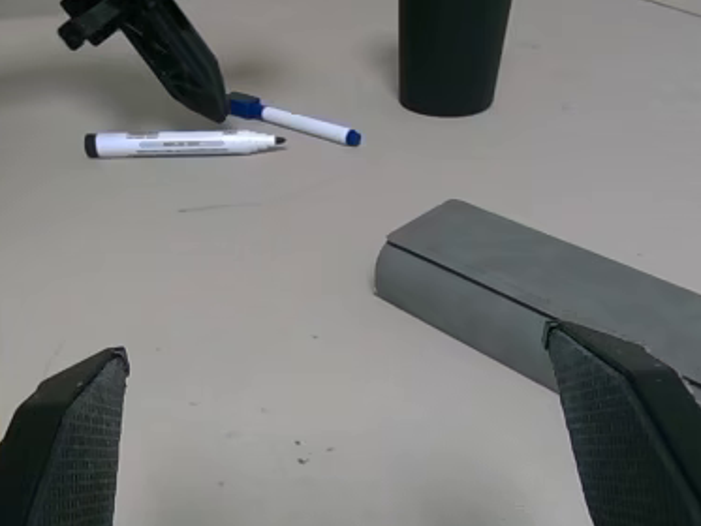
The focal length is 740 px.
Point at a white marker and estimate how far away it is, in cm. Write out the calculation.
Location: (106, 145)
Endpoints: (85, 145), (284, 141)
Apparent span = √((284 − 85)² + (145 − 141)²) = 199 px
True span ≈ 10.9 cm
Distance from the camera = focal length × true span ÷ apparent span = 740 × 10.9 ÷ 199 = 40.5 cm
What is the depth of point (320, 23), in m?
0.592
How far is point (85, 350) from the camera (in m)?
0.277
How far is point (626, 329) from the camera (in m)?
0.232
